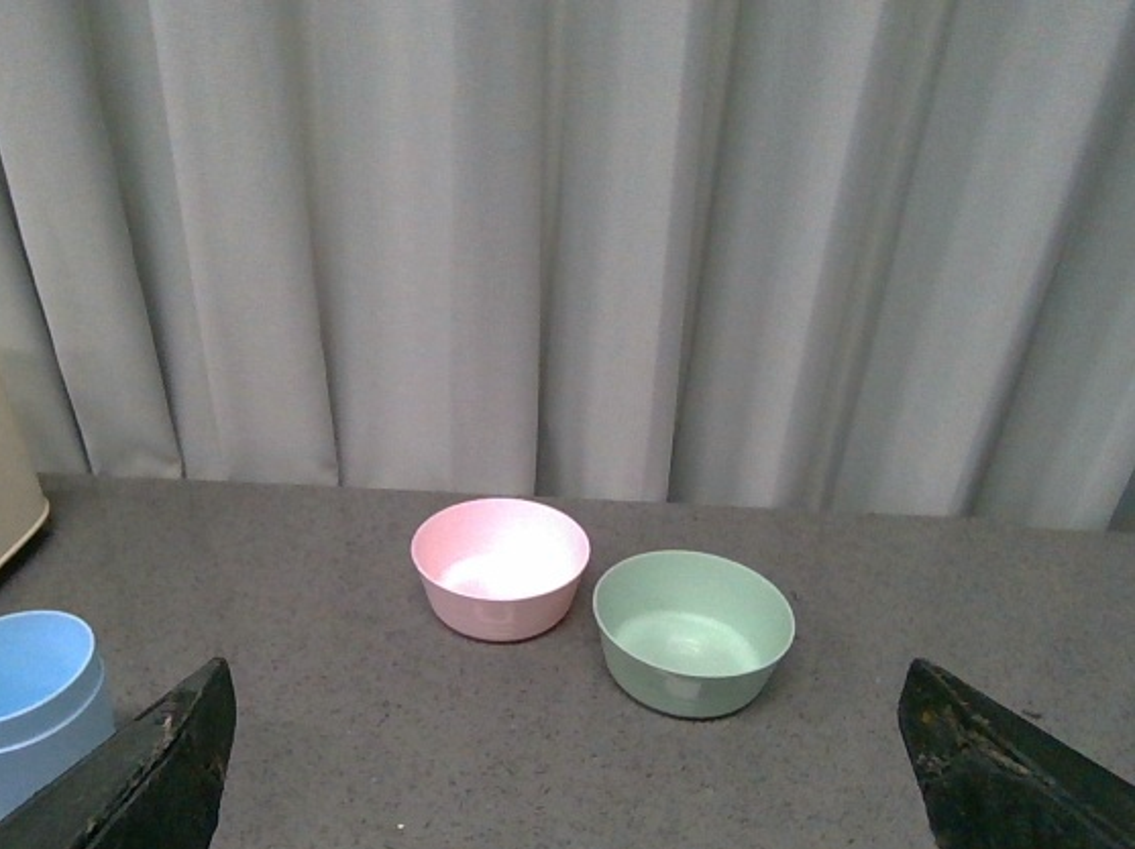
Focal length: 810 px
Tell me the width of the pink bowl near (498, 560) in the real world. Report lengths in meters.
roughly 0.11 m
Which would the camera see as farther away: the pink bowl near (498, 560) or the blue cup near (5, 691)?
the pink bowl
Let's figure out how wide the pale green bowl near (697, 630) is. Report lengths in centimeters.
roughly 12 cm
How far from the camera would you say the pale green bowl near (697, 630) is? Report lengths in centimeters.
roughly 54 cm
